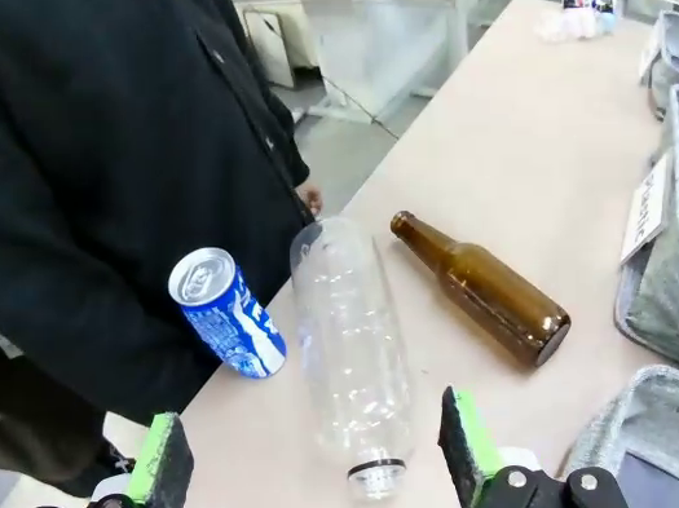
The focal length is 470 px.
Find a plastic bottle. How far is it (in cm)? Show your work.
Position in the image: (355, 363)
Endpoints: (304, 369), (403, 348)
Span in pixels = √((403 - 304)² + (369 - 348)²) = 101 px
Real span ≈ 7.6 cm
Depth = focal length · real span / span in pixels = 470 · 7.6 / 101 = 35.4 cm
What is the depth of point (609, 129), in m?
0.481
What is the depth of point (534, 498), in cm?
8.6
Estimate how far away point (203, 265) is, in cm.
34.2
